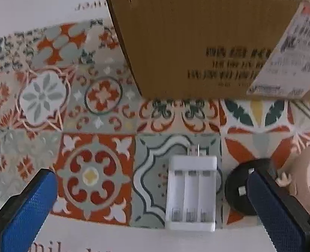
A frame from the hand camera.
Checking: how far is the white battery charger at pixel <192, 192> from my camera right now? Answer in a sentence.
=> From the viewpoint of this photo, the white battery charger at pixel <192, 192> is 21.8 cm away.
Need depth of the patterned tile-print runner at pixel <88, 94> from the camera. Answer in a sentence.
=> The patterned tile-print runner at pixel <88, 94> sits 28.3 cm from the camera.
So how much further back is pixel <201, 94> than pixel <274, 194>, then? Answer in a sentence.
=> The range offset of pixel <201, 94> beyond pixel <274, 194> is 15.8 cm.
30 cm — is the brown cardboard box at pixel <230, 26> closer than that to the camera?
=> yep
